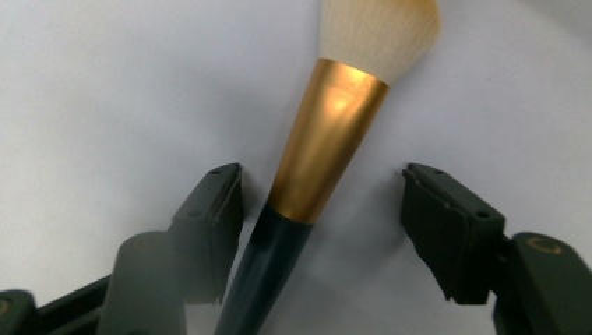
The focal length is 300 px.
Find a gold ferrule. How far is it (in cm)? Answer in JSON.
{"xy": [346, 92], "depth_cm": 7.3}
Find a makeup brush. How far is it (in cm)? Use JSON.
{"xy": [379, 32], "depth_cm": 6.8}
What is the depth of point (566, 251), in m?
0.062
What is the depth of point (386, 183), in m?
0.106
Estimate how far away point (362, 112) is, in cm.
7.4
